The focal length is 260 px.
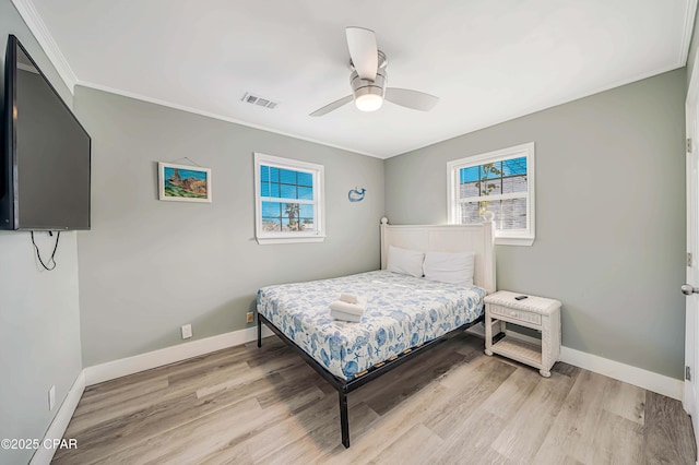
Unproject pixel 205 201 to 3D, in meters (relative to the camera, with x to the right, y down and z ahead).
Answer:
(-1.52, -0.33, 2.75)

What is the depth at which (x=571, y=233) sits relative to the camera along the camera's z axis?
8.26ft

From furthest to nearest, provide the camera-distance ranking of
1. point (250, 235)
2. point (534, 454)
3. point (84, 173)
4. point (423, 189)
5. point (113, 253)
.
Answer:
point (423, 189) → point (250, 235) → point (113, 253) → point (84, 173) → point (534, 454)

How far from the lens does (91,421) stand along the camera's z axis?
179 cm

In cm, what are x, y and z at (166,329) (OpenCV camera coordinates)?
(-179, 95, 254)

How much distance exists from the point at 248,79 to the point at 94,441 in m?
2.74

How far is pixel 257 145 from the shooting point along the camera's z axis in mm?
3109

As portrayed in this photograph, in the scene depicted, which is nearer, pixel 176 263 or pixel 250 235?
pixel 176 263

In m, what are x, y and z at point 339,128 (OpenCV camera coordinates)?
(-0.13, -1.29, 3.19)

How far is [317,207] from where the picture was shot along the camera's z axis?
12.2ft

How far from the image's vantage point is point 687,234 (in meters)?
1.88

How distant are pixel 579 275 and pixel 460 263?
3.50ft

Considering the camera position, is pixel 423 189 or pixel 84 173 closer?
pixel 84 173

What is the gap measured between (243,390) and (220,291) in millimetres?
1095

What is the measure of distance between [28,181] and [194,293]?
1778 mm

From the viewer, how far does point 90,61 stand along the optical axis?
1.91 metres

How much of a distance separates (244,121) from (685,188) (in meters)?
3.98

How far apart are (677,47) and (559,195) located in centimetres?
123

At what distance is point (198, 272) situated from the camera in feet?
8.93

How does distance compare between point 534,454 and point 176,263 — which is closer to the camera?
point 534,454

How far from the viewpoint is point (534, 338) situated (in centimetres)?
273

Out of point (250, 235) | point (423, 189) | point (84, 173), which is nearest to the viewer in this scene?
point (84, 173)

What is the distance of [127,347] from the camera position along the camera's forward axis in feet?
7.75
